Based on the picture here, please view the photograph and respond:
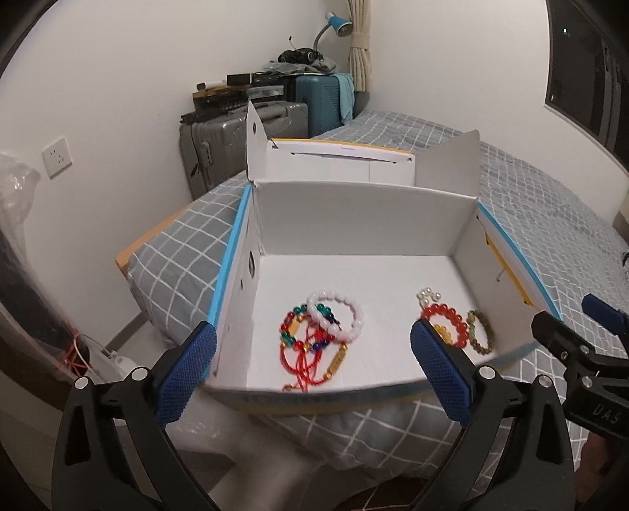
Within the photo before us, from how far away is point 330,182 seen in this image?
0.28 metres

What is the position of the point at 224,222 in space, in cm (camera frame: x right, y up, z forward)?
(-15.1, 6.2, 39.1)

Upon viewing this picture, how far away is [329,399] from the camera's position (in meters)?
0.14

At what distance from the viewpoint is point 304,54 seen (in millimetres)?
766

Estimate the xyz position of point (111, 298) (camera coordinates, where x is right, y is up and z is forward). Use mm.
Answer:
(-759, -152, 670)

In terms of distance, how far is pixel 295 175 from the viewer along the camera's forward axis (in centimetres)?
49.5

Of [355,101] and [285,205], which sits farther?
[355,101]

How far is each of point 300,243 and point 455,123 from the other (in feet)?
3.86

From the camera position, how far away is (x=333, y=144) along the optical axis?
1.596 ft

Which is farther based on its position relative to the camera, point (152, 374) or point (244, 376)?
point (244, 376)

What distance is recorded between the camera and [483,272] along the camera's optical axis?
0.968 ft

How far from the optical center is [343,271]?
1.119ft

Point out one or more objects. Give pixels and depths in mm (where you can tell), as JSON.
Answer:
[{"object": "white bead bracelet", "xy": [336, 317]}, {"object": "open white box", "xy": [354, 204], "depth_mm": 307}, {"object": "many-coloured bead string", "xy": [293, 328]}]

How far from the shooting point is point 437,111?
964 mm

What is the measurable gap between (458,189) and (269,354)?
0.39m

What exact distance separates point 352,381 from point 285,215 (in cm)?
21.7

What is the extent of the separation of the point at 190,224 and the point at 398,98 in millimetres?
1227
